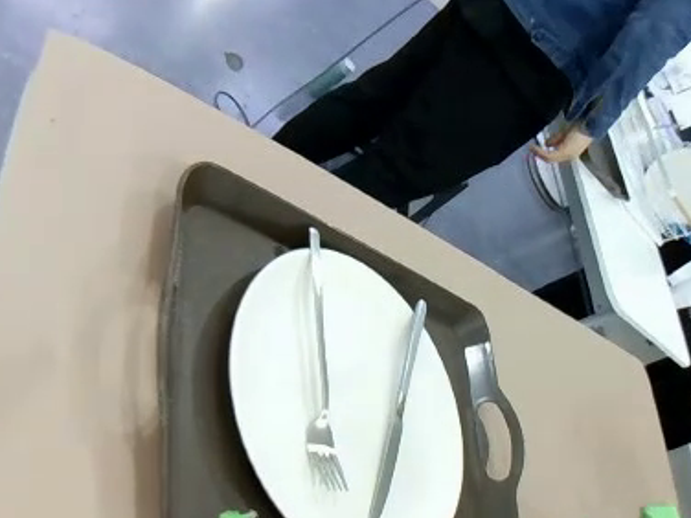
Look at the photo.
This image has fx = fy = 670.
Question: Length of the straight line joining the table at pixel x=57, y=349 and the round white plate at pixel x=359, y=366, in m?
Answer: Approx. 0.248 m

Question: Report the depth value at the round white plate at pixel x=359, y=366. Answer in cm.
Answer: Approx. 52.7 cm

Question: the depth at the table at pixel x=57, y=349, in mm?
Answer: Approx. 356 mm

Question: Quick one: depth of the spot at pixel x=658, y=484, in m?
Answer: Approx. 1.015 m

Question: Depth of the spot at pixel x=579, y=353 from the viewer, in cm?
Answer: Approx. 93.6 cm

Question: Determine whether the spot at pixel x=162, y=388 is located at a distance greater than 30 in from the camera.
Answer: No

